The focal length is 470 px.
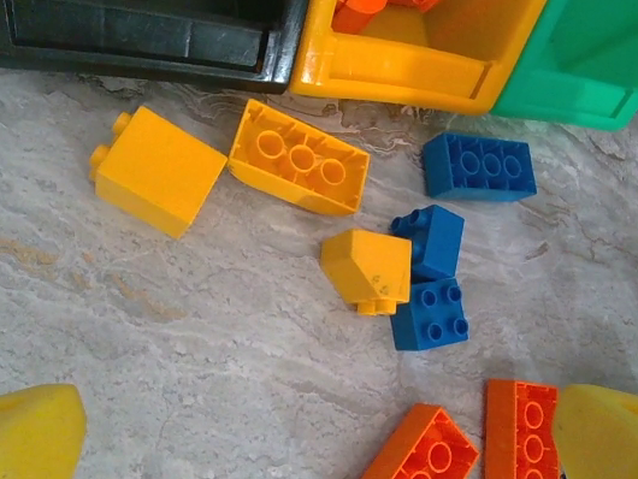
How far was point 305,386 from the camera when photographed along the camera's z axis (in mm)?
216

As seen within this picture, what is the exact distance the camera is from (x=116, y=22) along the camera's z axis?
17.0cm

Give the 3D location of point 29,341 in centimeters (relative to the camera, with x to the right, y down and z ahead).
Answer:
(-10.8, 3.8, 17.3)

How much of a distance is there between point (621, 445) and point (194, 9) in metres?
0.236

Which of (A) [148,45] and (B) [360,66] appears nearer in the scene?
(A) [148,45]

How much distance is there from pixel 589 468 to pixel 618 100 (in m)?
0.291

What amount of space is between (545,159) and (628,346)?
0.137 meters

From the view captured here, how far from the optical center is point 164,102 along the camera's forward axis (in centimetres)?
21.4

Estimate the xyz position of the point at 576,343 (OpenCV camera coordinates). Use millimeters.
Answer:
(161, 65, 297)

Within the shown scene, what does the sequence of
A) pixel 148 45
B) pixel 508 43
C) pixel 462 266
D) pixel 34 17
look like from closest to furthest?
pixel 34 17 < pixel 148 45 < pixel 508 43 < pixel 462 266

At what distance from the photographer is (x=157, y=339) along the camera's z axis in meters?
0.192

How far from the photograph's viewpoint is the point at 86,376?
7.04 inches

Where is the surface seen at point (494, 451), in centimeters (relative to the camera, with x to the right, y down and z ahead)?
(8.9, 10.9, 24.2)

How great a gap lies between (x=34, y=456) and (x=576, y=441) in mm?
95

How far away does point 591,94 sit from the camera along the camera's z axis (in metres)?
0.287

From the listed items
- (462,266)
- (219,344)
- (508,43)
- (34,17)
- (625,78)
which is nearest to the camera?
(34,17)

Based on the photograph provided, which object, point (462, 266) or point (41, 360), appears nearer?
point (41, 360)

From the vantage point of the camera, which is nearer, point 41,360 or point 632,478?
point 632,478

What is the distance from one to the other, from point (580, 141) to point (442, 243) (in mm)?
190

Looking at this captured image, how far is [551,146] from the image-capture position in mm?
327

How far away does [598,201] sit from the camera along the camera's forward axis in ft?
1.105

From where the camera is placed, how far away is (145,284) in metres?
0.195

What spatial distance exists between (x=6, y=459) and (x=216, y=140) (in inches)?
6.70
